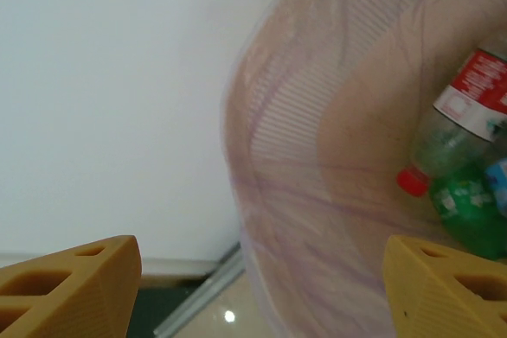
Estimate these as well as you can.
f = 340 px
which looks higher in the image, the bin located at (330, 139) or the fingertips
the bin located at (330, 139)
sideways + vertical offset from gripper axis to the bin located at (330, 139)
7.0 centimetres right, then 9.6 centimetres down
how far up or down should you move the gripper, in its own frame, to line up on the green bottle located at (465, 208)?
15.6 centimetres down
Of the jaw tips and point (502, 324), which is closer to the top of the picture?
the jaw tips
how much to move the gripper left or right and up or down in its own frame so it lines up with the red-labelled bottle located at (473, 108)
18.8 centimetres right, then 4.7 centimetres down
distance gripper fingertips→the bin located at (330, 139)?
about 26.8 centimetres
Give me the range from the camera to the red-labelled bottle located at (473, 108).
about 30.2 centimetres
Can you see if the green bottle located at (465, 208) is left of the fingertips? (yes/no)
no
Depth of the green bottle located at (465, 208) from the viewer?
about 34.4 centimetres
